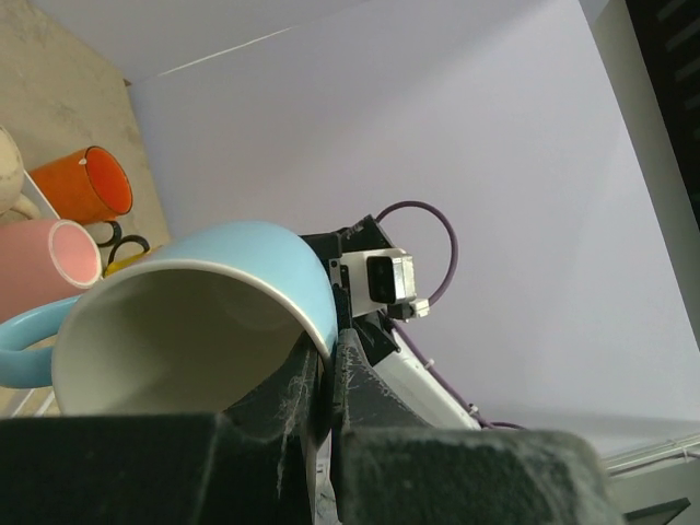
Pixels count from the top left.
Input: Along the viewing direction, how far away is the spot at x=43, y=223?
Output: About 32.2 centimeters
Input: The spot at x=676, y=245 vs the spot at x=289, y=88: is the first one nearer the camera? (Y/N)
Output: N
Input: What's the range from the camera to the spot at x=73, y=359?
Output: About 12.0 centimeters
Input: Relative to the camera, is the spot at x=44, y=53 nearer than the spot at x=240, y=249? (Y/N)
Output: N
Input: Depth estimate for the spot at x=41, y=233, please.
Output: About 31.5 centimeters
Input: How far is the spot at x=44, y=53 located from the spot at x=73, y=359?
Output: About 71.3 centimeters
